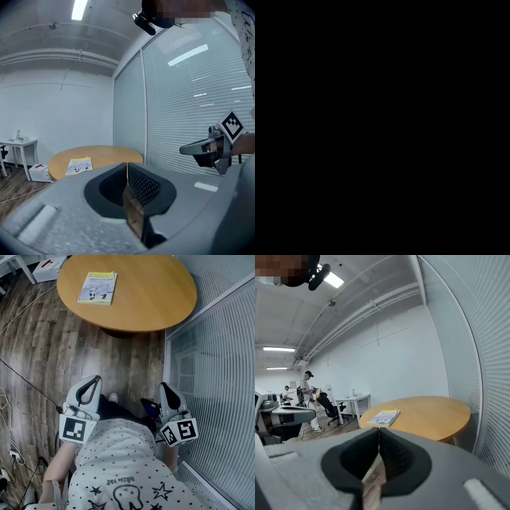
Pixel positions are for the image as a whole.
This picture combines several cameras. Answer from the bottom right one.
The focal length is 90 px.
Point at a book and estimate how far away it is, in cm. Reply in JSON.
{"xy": [385, 417], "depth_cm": 67.8}
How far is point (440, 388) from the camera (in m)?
1.66
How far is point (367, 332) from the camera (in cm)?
243.7
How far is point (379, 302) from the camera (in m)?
1.68
